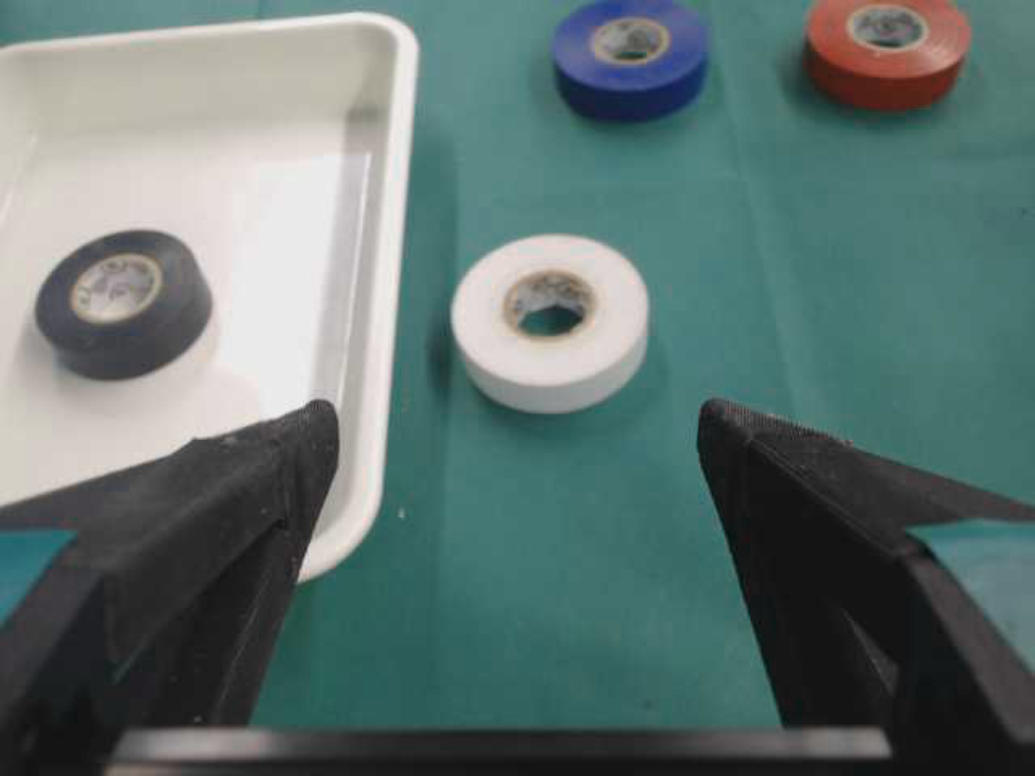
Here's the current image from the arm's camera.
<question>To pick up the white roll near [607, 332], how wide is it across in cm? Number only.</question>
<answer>7.4</answer>
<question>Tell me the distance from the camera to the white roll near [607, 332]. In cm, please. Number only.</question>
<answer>38.6</answer>
